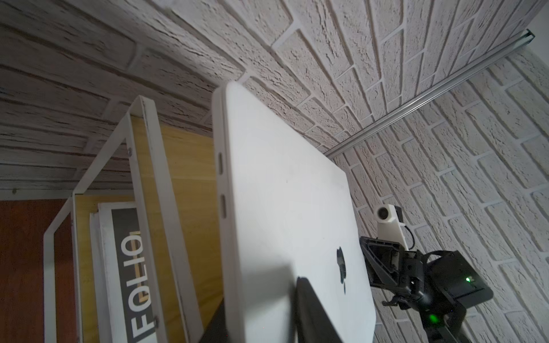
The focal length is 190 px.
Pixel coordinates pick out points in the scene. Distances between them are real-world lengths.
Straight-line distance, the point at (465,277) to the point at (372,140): 52.7 centimetres.
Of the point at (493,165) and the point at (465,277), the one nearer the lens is the point at (465,277).
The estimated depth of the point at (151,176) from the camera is 15.7 centimetres.
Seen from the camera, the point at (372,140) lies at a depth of 75.4 centimetres.
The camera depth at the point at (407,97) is 62.5 centimetres.
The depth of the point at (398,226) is 36.1 centimetres.
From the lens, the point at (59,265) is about 32.6 centimetres away.
